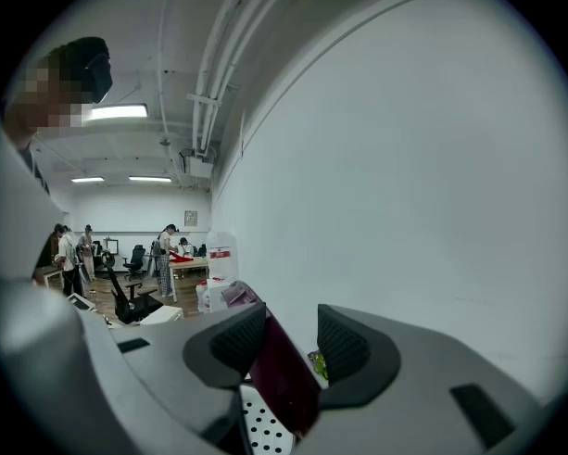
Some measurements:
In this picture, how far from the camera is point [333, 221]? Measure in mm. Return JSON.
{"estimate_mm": 406}
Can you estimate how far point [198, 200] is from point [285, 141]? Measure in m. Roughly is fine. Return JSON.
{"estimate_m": 5.72}
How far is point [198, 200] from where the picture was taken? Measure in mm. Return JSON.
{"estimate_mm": 5167}
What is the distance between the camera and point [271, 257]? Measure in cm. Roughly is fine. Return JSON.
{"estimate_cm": 73}
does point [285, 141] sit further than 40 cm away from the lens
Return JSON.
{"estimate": true}
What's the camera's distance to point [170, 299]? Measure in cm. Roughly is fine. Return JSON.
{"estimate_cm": 239}
